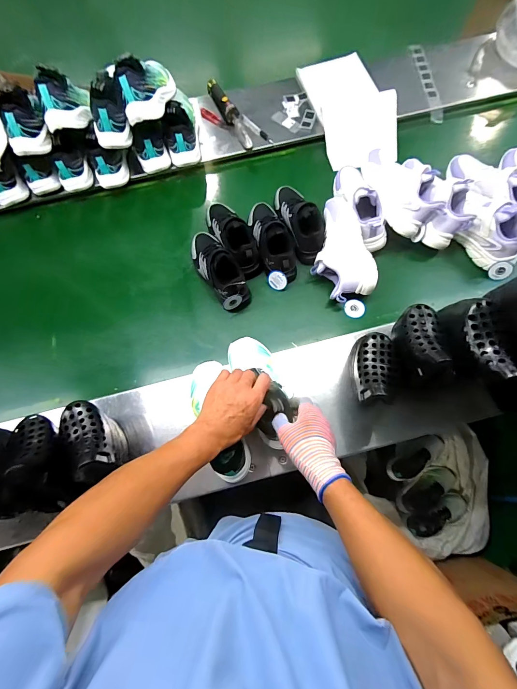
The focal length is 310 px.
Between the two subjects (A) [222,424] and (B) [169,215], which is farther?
(B) [169,215]

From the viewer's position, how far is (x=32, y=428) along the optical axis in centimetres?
49.4

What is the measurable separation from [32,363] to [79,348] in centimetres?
12.0

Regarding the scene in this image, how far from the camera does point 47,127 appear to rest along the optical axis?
68.1 cm

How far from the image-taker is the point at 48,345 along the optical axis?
27.95 inches

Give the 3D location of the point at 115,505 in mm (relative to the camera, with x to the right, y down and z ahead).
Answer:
(-146, 165, 312)

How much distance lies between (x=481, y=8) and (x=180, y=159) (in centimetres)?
194.8

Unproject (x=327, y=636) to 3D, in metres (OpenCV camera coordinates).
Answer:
(0.053, 0.223, 0.232)

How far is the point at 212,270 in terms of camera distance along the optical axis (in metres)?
0.656

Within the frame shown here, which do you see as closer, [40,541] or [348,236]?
[40,541]

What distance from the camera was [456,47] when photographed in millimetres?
917

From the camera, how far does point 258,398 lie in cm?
46.3

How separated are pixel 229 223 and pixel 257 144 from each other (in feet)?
1.049

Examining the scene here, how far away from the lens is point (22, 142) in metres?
0.665

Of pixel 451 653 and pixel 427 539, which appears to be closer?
pixel 451 653

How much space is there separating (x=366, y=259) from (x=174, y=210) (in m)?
0.565

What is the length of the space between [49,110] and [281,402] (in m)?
0.766

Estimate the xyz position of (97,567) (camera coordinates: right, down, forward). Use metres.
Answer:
(-0.150, 0.207, 0.283)

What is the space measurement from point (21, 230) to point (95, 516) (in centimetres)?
88.0

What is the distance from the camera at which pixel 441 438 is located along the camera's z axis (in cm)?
115.3

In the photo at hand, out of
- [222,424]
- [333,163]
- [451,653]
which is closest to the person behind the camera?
[451,653]

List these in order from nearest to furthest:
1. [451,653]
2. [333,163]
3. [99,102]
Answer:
1. [451,653]
2. [99,102]
3. [333,163]

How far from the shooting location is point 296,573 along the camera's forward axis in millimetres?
306
